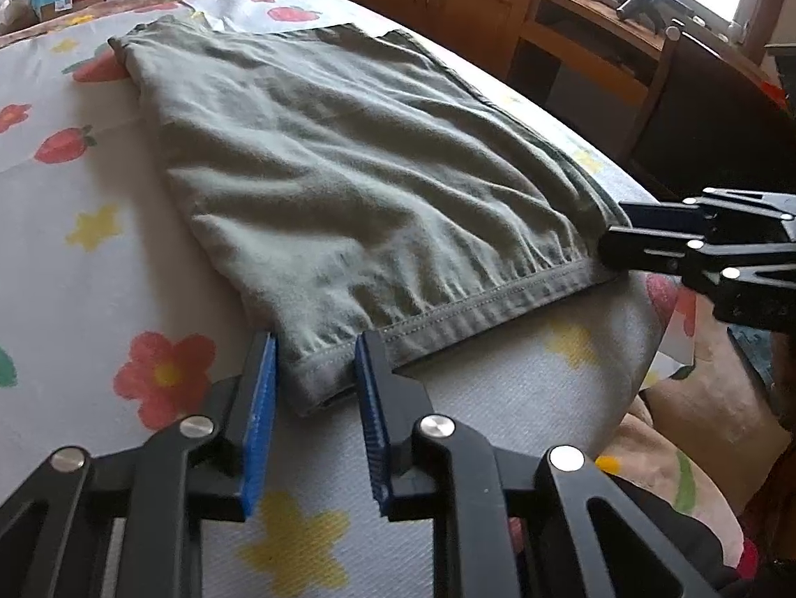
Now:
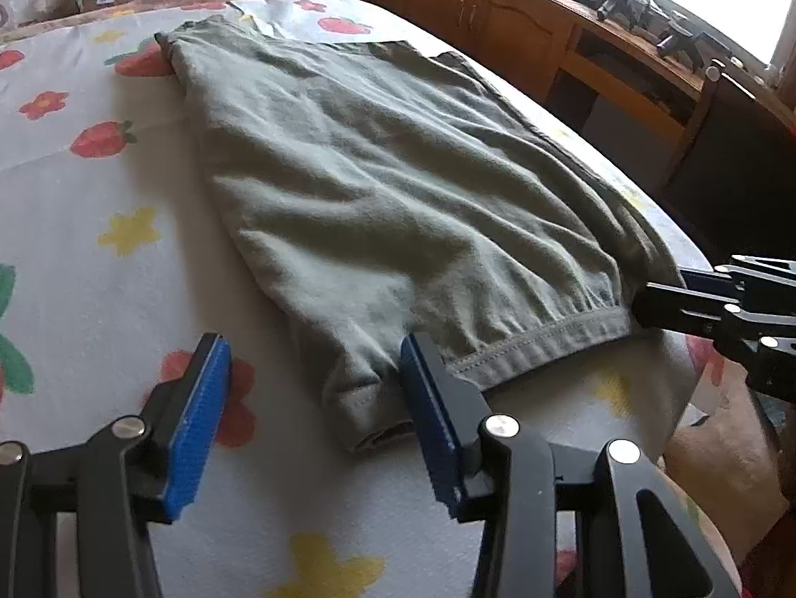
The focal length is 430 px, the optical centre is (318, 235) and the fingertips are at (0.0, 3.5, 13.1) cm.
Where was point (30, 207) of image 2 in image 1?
[1, 216]
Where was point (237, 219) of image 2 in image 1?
[191, 206]
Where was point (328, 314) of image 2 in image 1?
[278, 284]
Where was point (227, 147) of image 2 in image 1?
[179, 140]
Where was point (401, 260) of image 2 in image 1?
[346, 229]
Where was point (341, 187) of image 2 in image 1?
[286, 166]
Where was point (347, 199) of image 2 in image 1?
[292, 177]
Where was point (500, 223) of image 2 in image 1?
[444, 190]
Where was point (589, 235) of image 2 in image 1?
[538, 194]
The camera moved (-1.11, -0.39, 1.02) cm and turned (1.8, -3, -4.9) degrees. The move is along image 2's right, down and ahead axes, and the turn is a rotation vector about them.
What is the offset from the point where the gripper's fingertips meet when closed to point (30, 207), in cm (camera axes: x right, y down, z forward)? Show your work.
Same point in image 1: (1, 216)
Lens distortion: too large to triangulate
Estimated depth: about 15.9 cm
Right of the camera: about -12.8 cm
Down from the camera: about -1.2 cm
From the fingertips = (right, down, depth) - fingertips = (-12.8, -1.2, 15.9) - (0.0, 3.5, 13.1) = (-12.8, -4.7, 2.8) cm
Would the fingertips close on that exact spot? no
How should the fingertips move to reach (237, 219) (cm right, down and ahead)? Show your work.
Same point in image 1: (191, 206)
Lens distortion: too large to triangulate
Estimated depth: about 15.4 cm
Right of the camera = (x - centre x) * depth / focal length = (237 - 318) * 15.4 / 430 = -2.9 cm
Down from the camera = (y - centre y) * depth / focal length = (219 - 235) * 15.4 / 430 = -0.6 cm
From the fingertips = (right, down, depth) - fingertips = (-2.9, -0.6, 15.4) - (0.0, 3.5, 13.1) = (-2.9, -4.1, 2.3) cm
Would the fingertips close on that exact spot? no
